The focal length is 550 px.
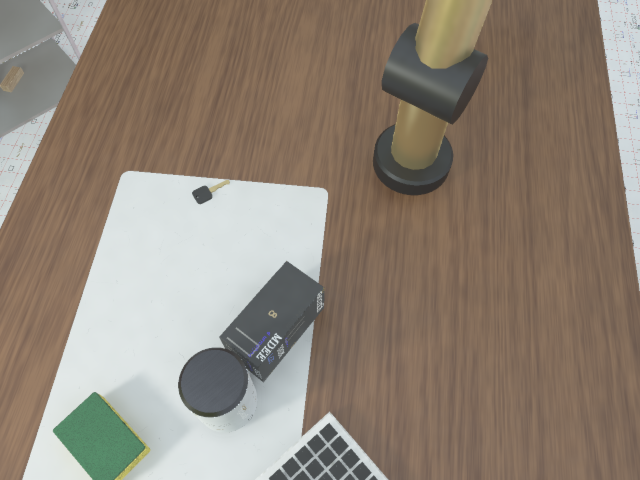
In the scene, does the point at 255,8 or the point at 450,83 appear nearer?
the point at 450,83

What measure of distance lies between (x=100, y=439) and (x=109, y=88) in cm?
56.6

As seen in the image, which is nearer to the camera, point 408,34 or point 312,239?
point 408,34

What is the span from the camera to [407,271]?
760 mm

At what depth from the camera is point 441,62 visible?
62.5cm

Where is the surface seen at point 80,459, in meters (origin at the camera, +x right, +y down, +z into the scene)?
(-0.270, 0.247, 0.619)

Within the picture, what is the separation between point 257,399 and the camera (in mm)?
678

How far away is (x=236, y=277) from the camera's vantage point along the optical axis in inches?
29.70

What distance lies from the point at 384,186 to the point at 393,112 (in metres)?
0.145

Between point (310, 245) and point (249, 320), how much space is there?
0.170 m

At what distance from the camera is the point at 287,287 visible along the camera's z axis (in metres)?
0.670

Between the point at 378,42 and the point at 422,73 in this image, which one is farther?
the point at 378,42

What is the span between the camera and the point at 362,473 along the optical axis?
62.4cm

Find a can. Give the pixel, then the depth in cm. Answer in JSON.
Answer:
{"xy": [218, 389], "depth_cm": 57.5}

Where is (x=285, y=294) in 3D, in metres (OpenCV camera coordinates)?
(-0.042, 0.066, 0.666)

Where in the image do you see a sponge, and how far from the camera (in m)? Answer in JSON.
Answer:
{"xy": [101, 439], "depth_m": 0.629}

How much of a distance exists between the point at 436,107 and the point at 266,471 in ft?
1.533

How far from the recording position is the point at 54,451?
2.129 feet

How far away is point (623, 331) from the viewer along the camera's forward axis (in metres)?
0.722
